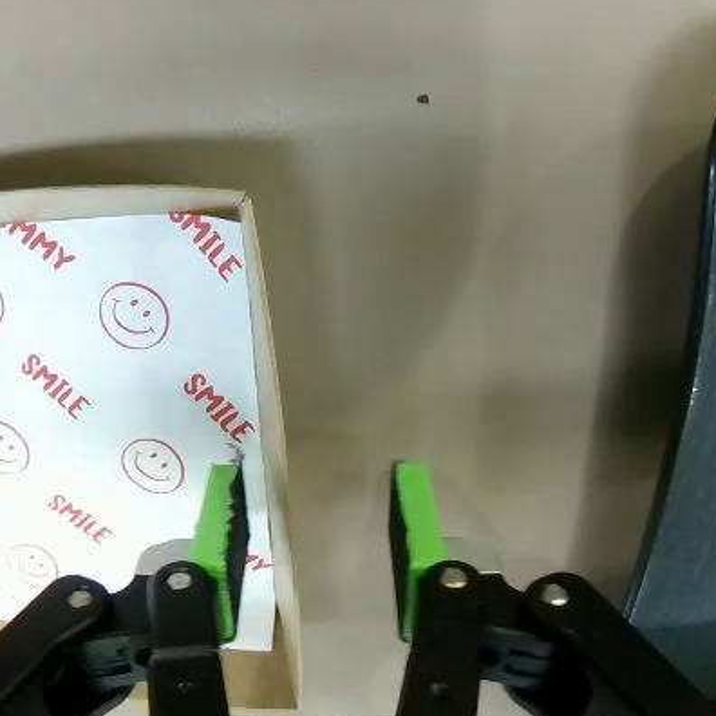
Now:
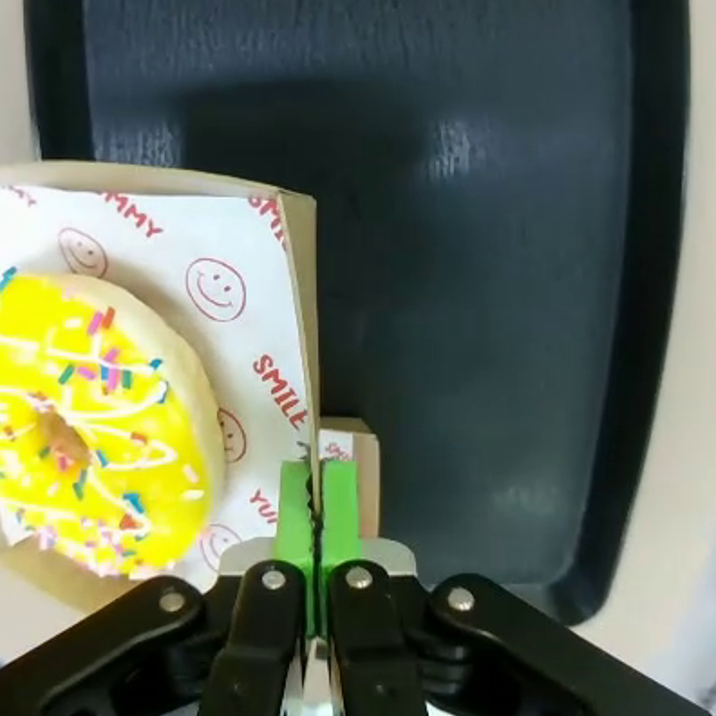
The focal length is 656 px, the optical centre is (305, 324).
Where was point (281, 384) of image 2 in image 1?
moved
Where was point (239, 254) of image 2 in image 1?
moved
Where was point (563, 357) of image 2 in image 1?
out of view
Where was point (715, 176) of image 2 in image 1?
out of view
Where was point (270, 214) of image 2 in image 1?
moved
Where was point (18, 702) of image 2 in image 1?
on the gripper
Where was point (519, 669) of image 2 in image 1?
on the gripper
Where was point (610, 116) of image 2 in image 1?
out of view
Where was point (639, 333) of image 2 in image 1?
out of view
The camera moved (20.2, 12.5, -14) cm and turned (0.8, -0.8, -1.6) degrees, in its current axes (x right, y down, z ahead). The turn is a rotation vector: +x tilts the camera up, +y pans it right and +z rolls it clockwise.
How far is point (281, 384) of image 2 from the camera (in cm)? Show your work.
Match in image 1: it moved, so can't triangulate
Depth ~ 15.2 cm
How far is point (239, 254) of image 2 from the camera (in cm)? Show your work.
Match in image 1: it moved, so can't triangulate
Depth ~ 14.3 cm
